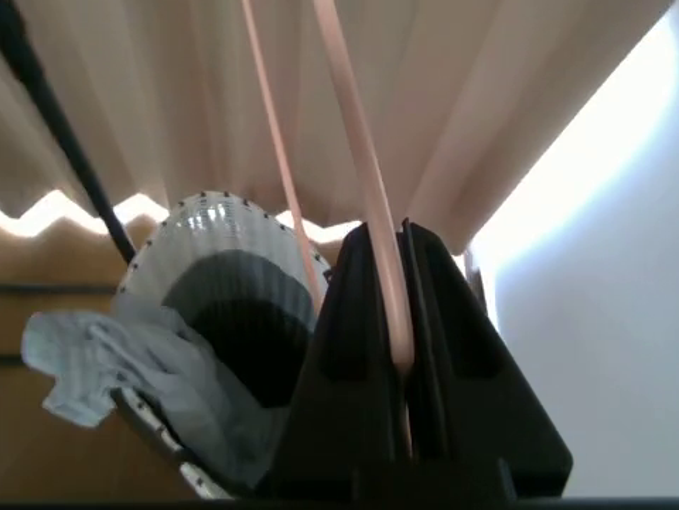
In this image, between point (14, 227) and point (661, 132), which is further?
point (14, 227)

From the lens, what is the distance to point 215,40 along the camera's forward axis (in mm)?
712

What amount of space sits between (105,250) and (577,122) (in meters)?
1.094

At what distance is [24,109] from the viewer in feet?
2.658

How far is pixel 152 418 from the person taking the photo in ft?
1.763

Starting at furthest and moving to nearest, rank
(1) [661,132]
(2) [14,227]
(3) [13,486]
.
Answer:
(2) [14,227]
(3) [13,486]
(1) [661,132]

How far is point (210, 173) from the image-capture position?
0.999m

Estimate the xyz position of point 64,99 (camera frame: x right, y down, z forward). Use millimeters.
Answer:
(-487, -275, 831)

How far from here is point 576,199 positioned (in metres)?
0.869

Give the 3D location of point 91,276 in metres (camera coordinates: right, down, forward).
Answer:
(-0.585, 0.053, 1.109)

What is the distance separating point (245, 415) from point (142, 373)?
45.8 cm

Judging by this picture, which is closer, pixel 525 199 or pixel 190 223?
pixel 190 223

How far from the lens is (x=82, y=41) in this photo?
70.4 cm

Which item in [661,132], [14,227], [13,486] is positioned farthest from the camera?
[14,227]

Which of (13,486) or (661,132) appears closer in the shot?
(661,132)

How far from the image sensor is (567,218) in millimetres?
891

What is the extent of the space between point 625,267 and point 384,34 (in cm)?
54.3

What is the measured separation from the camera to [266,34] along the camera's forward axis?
69.7cm

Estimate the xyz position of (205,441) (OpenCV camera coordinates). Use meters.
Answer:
(-0.178, 0.252, 0.625)

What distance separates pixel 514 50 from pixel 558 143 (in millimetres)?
283

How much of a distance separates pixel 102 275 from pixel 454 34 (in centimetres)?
93.4

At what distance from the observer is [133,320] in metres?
0.605

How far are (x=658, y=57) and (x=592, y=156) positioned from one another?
0.196 metres
